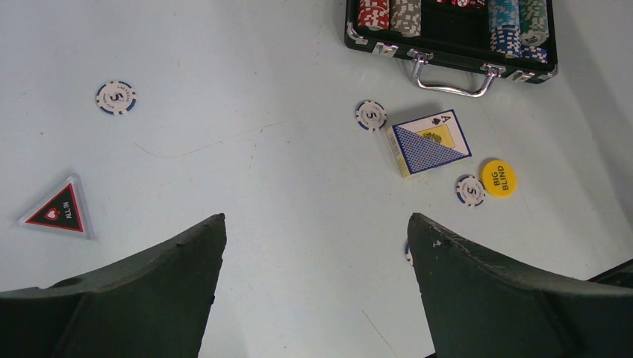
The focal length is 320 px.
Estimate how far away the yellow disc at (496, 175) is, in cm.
41.0
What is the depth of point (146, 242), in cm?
33.5
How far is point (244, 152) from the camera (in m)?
0.372
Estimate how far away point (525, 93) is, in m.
0.462
